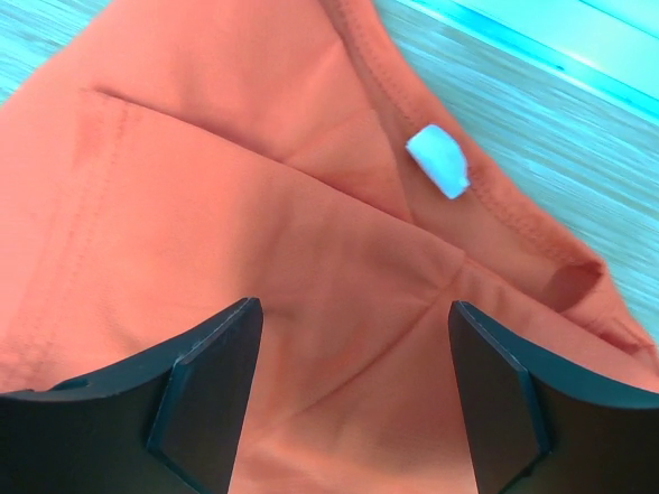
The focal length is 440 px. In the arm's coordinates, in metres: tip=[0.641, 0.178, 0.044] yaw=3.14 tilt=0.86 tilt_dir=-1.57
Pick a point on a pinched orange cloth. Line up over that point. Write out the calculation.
Pinched orange cloth: pixel (205, 156)
Going straight down, the gripper lands at: (352, 308)
Gap right in the picture ~ -0.052 m
Gap up in the picture ~ 0.053 m
Picture right, in the arm's axes = (cos(yaw), sin(yaw)) = (cos(3.14), sin(3.14)) = (-1.000, 0.002)
Picture up, in the arm's axes = (-sin(yaw), cos(yaw)) = (-0.002, -1.000)
Move = gap right * picture right + gap up * picture up = -0.052 * (-1.000, 0.002) + 0.053 * (-0.002, -1.000) = (0.052, -0.053) m
New position = tip + move = (0.641, 0.178) + (0.052, -0.053) = (0.693, 0.125) m
Distance to move = sqrt(0.052**2 + (-0.053)**2) = 0.074 m
Lined up already (within 0.02 m)? 0.074 >= 0.02, so no
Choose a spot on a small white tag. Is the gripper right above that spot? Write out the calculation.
Small white tag: pixel (439, 156)
Going straight down, the gripper lands at: (352, 308)
Gap right in the picture ~ 0.030 m
Gap up in the picture ~ 0.053 m
Picture right, in the arm's axes = (cos(yaw), sin(yaw)) = (cos(3.14), sin(3.14)) = (-1.000, 0.002)
Picture up, in the arm's axes = (-sin(yaw), cos(yaw)) = (-0.002, -1.000)
Move = gap right * picture right + gap up * picture up = 0.030 * (-1.000, 0.002) + 0.053 * (-0.002, -1.000) = (-0.030, -0.053) m
New position = tip + move = (0.641, 0.178) + (-0.030, -0.053) = (0.611, 0.125) m
Distance to move = sqrt((-0.030)**2 + (-0.053)**2) = 0.061 m
Lined up (within 0.02 m)? 0.061 >= 0.02, so no
